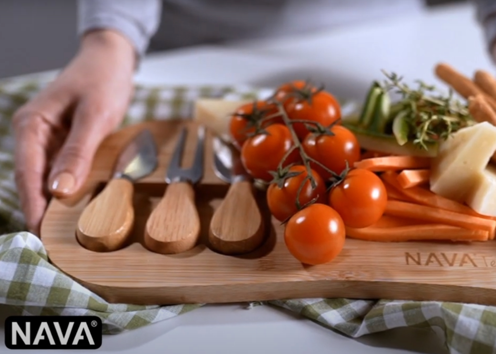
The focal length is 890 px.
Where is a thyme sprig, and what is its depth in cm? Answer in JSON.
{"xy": [427, 110], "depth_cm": 50.5}
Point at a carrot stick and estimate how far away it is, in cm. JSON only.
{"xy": [417, 233], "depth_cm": 47.1}
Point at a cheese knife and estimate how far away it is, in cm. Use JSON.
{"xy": [117, 198], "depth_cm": 49.1}
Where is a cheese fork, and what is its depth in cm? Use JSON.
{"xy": [177, 203], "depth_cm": 48.7}
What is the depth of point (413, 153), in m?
0.49
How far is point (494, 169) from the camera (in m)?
0.48
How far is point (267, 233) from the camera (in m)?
0.48
